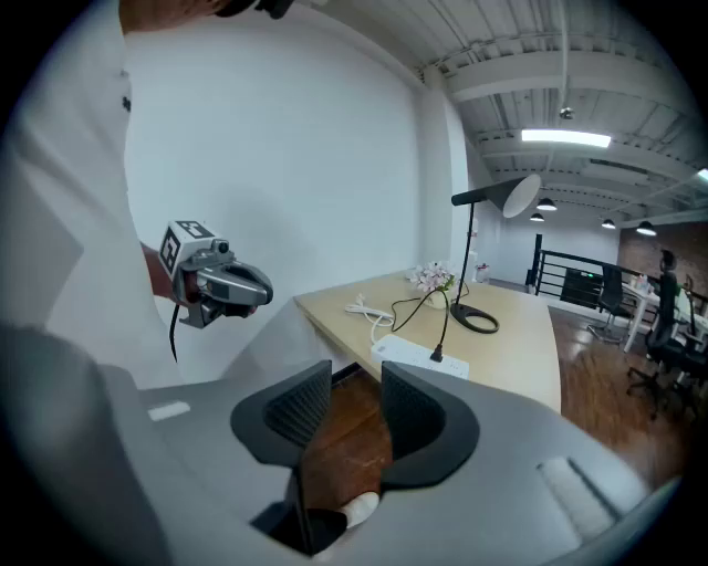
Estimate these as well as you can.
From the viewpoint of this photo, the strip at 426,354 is 14.2 inches away.
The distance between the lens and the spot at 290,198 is 28.5 inches.
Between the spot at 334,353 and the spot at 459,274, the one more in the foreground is the spot at 459,274.
